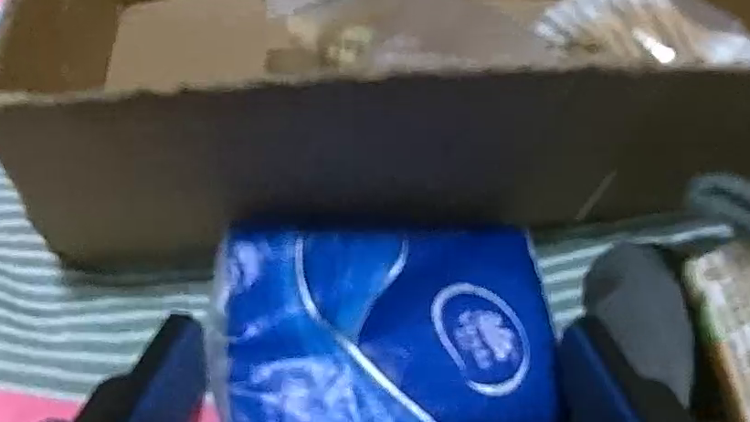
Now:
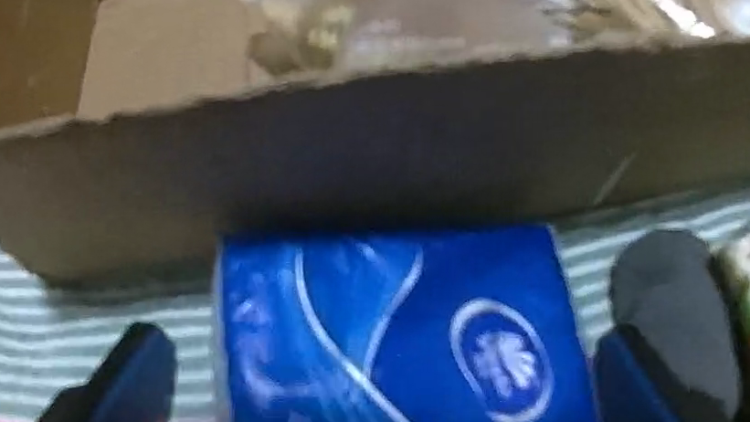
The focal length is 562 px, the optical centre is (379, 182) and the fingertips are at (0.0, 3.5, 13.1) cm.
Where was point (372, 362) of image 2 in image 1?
[361, 333]
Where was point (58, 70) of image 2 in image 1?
[85, 65]
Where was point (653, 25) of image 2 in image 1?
[638, 57]
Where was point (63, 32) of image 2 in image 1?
[92, 31]
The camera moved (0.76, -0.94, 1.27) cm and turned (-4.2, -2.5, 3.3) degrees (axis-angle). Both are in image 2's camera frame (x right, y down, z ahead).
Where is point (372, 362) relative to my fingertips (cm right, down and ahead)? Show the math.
In image 1: (361, 333)
Lens distortion: small
With the camera's turn undone = (361, 333) rotated by (4.2, 2.5, -3.3) degrees = (393, 290)
Disparity in y = 290 - 362 = -72 px
Pixels from centre = 290 - 182 = 108 px
Depth = (focal length · move down - pixels from centre · move ahead) / disparity = (562 · (-0.94) - 108 · 1.27) / (-72) = (-528.28 - 137.16) / (-72) = -665.44 / (-72) = 9.2 cm
Right of the camera = (x - centre x) · depth / focal length = (372 - 379) · 9.2 / 562 = -0.1 cm
Down from the camera = (y - centre y) · depth / focal length = (362 - 182) · 9.2 / 562 = 2.9 cm
From the fingertips = (right, down, depth) - fingertips = (-0.1, 2.9, 9.2) - (0.0, 3.5, 13.1) = (-0.1, -0.6, -3.9) cm
Would closing now pinch that exact spot? maybe
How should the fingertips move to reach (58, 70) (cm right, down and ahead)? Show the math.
In image 1: (85, 65)
Lens distortion: too large to triangulate
Estimated depth ≈ 13.9 cm
Right of the camera ≈ -9.1 cm
Down from the camera ≈ -3.2 cm
From the fingertips = (right, down, depth) - fingertips = (-9.1, -3.2, 13.9) - (0.0, 3.5, 13.1) = (-9.1, -6.7, 0.8) cm
Would closing now pinch that exact spot? no
